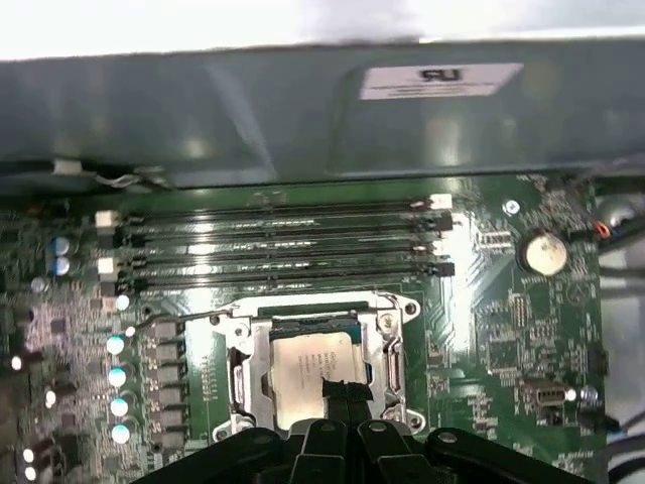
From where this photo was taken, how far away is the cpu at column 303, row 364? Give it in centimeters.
18.8 cm from the camera.

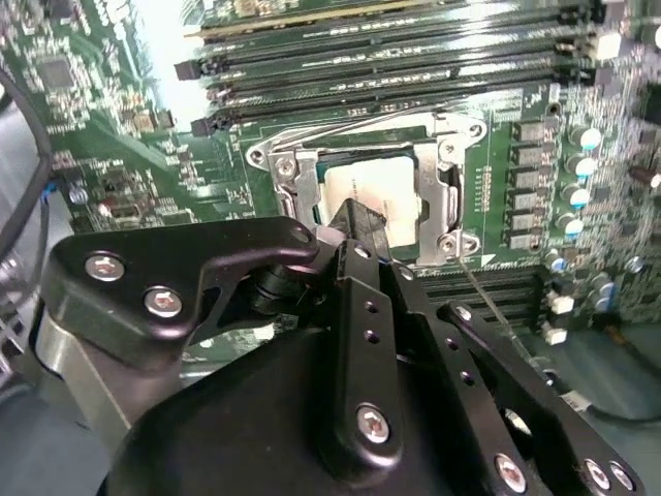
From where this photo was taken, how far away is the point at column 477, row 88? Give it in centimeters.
16.5 cm from the camera.

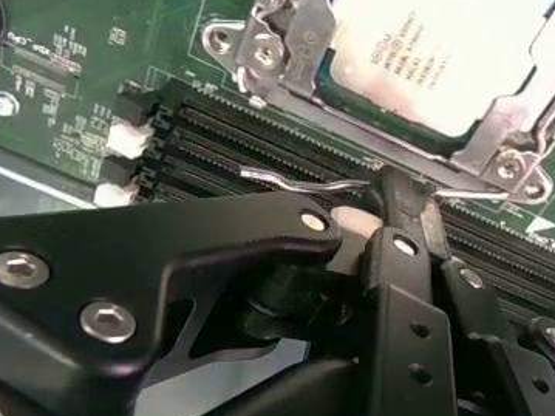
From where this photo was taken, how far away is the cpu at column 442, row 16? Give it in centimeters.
14.0 cm from the camera.

